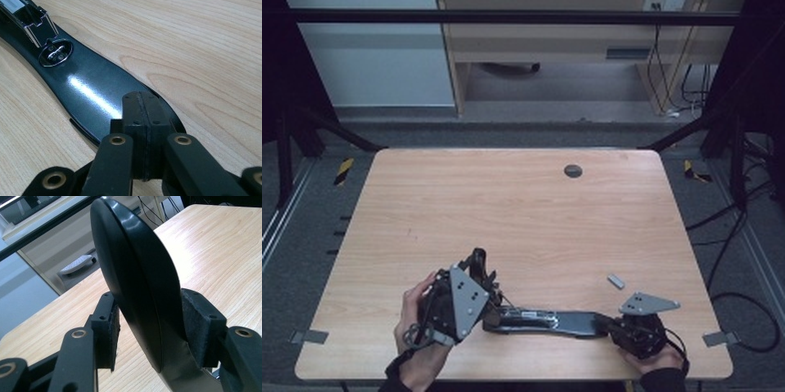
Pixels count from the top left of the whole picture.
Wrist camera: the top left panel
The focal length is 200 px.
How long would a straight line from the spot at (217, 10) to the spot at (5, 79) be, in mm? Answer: 191
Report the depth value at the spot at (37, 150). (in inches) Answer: 5.0
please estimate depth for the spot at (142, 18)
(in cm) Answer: 17.9
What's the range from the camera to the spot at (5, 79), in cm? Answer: 16.0
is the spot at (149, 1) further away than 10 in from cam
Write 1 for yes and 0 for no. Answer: 0
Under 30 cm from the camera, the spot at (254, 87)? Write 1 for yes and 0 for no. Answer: 1
